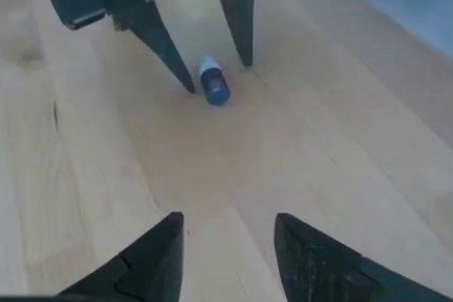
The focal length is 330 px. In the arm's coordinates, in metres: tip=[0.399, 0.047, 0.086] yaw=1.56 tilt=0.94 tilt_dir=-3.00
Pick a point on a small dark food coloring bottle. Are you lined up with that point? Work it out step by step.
Small dark food coloring bottle: pixel (217, 91)
Going straight down, the gripper lands at: (253, 296)
Gap right in the image ~ -0.015 m
Gap up in the image ~ 0.145 m
Image right, in the arm's axes = (cos(yaw), sin(yaw)) = (cos(1.56), sin(1.56)) = (0.011, 1.000)
Image up, in the arm's axes = (-sin(yaw), cos(yaw)) = (-1.000, 0.011)
Move = gap right * image right + gap up * image up = -0.015 * (0.011, 1.000) + 0.145 * (-1.000, 0.011) = (-0.145, -0.013) m
Target = tip + move = (0.399, 0.047) + (-0.145, -0.013) = (0.254, 0.034) m
Distance to move = sqrt((-0.145)**2 + (-0.013)**2) = 0.146 m
Lined up (within 0.02 m)? 0.146 >= 0.02, so no
